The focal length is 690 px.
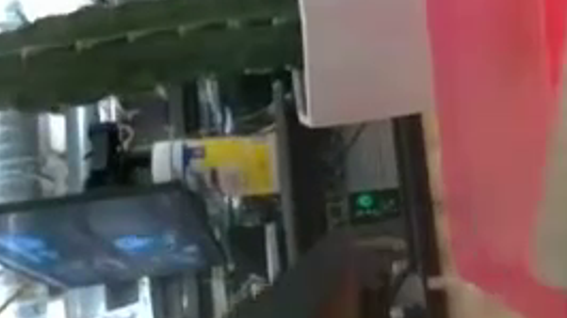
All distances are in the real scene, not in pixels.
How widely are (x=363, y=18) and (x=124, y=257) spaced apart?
1.062 meters

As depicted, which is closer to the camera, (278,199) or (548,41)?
(548,41)

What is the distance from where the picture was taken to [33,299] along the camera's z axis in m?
4.710

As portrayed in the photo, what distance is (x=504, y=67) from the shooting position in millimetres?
388

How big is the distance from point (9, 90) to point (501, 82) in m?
0.305

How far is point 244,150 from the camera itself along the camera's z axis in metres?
1.230

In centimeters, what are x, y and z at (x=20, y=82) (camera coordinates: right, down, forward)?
(-16.0, -4.8, 46.3)

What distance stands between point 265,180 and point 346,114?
793mm

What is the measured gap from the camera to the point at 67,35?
457mm

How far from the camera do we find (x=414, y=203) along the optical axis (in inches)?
29.13

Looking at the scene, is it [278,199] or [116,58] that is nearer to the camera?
[116,58]

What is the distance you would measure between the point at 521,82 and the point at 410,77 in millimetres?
77

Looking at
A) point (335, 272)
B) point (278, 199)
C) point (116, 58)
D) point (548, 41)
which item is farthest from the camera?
point (278, 199)

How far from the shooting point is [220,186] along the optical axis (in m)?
1.224

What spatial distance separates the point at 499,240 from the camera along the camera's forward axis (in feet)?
1.237

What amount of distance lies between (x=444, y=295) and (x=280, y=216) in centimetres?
56.7

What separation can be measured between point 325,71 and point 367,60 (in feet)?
0.090

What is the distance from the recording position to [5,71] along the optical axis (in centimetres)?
46.2

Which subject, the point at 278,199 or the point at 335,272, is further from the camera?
the point at 278,199

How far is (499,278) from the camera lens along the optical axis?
0.345 m

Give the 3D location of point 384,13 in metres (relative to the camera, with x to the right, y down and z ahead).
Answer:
(0.062, -0.088, 0.417)

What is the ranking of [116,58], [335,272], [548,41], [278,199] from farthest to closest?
[278,199]
[116,58]
[548,41]
[335,272]

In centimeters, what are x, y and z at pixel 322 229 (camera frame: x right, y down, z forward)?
(6.6, 11.1, 110.6)
